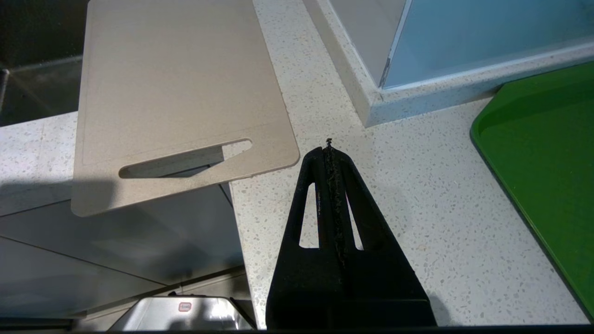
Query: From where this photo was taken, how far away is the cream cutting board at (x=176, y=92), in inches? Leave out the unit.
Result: 14
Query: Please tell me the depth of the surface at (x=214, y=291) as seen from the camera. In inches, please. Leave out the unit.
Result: 47
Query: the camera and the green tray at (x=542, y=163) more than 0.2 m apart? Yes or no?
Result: Yes.
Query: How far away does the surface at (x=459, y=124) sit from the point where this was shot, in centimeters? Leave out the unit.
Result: 37
